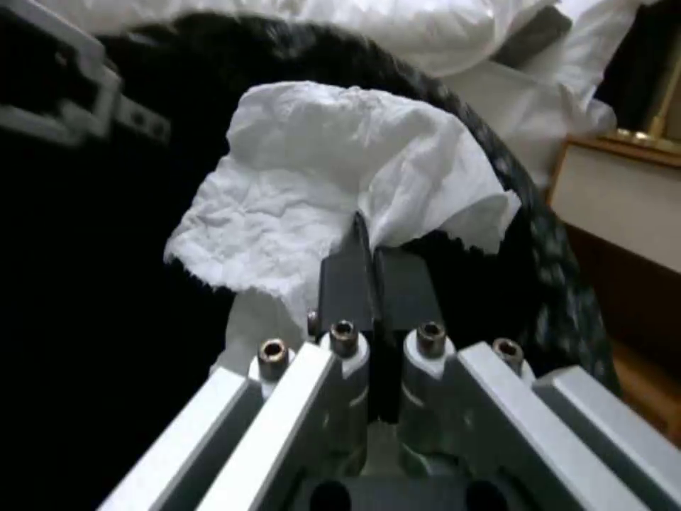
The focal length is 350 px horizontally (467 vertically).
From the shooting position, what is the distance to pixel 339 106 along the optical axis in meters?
0.145

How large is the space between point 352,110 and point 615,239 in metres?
0.843

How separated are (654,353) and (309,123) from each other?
1.076 m

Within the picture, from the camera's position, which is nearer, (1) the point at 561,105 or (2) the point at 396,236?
(2) the point at 396,236

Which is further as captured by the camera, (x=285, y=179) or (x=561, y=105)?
(x=561, y=105)

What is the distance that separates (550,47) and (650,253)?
47.3 cm

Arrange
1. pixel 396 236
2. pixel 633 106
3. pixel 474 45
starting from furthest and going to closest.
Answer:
pixel 633 106, pixel 474 45, pixel 396 236

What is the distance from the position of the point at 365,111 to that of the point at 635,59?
117.3cm

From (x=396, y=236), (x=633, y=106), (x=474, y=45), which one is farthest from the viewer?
(x=633, y=106)

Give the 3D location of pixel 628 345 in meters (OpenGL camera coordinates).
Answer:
(0.732, -0.170, -0.874)

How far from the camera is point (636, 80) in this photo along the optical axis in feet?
3.061

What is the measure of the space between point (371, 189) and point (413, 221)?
20 mm

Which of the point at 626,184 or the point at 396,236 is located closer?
the point at 396,236

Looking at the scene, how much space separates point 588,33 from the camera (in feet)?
2.930

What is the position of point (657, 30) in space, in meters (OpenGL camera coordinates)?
(0.822, 0.444, -0.893)

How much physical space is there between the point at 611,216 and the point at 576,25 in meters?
0.417

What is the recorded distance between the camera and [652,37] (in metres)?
0.903

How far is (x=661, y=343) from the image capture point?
835mm

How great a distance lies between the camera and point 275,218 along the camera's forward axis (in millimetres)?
147

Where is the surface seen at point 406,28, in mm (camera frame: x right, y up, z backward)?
(120, 322, -645)

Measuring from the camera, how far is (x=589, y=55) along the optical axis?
896 mm

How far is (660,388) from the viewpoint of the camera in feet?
2.427

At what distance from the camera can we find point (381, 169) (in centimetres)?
14.0
